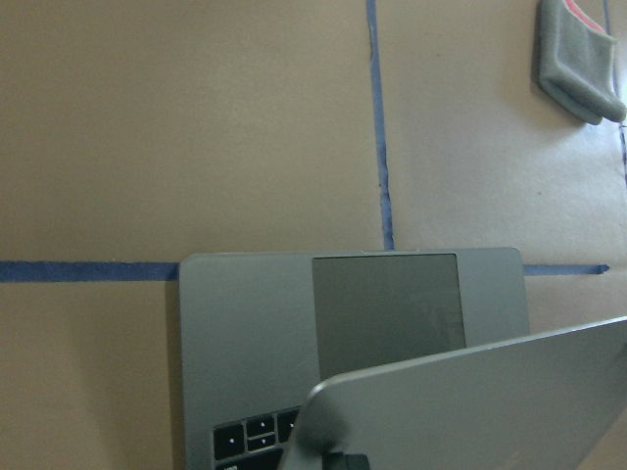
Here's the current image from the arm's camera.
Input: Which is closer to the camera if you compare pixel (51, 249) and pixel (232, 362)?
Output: pixel (51, 249)
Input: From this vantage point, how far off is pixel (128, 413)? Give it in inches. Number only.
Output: 9.0
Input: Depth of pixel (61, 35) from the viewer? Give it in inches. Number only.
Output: 9.3
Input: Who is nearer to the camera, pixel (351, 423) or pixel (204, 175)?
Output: pixel (351, 423)
